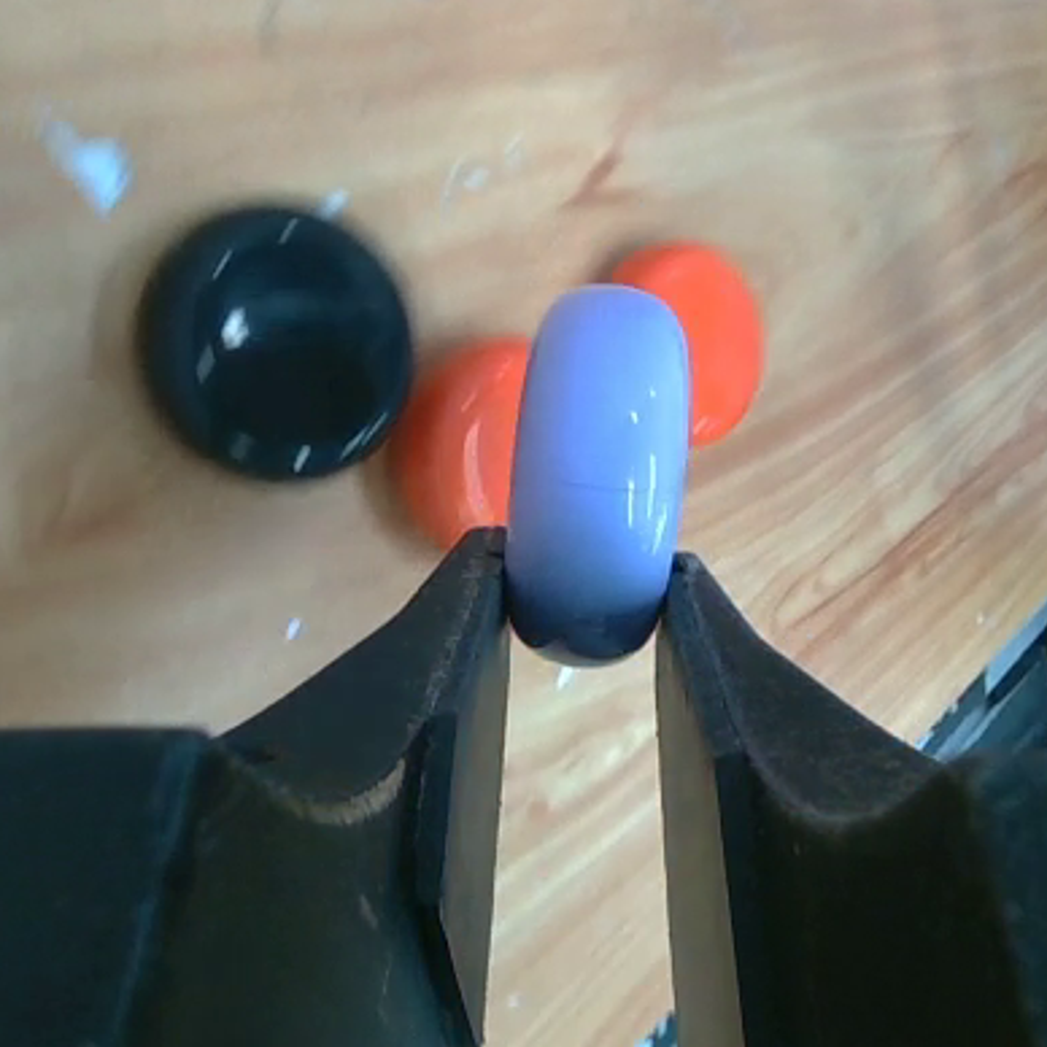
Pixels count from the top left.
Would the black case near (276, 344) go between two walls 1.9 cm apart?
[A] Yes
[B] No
B
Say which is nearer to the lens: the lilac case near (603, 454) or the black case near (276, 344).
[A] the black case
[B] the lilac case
B
